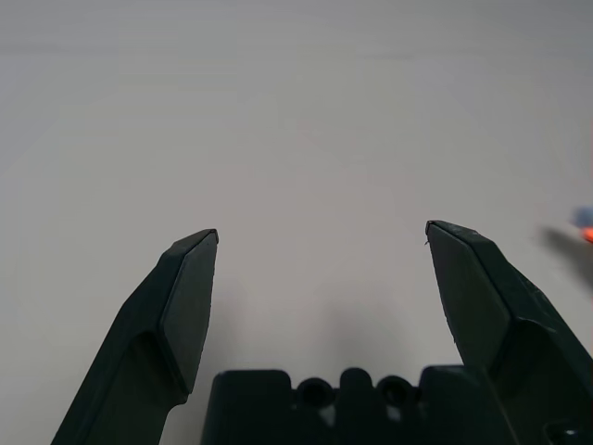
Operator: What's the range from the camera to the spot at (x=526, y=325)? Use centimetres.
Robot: 7.7
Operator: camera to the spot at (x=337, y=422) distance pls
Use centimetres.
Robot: 6.0
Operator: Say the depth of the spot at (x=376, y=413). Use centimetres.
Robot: 6.1
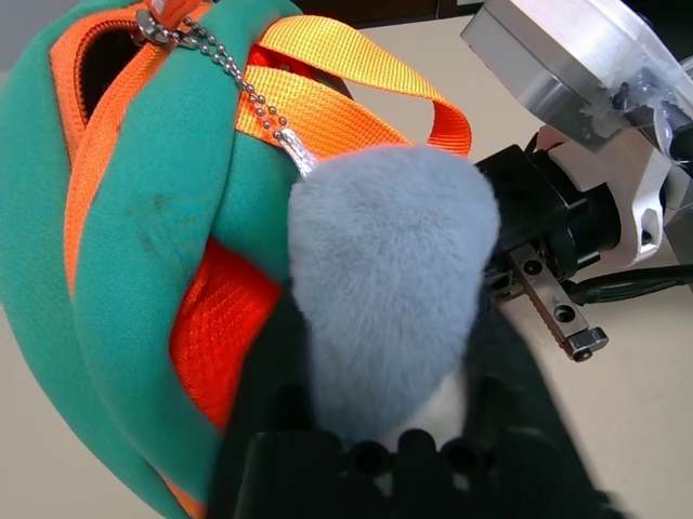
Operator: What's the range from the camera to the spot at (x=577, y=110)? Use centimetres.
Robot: 10.2
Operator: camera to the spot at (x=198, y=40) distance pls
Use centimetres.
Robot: 10.9
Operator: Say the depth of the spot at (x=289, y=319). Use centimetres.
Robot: 9.0
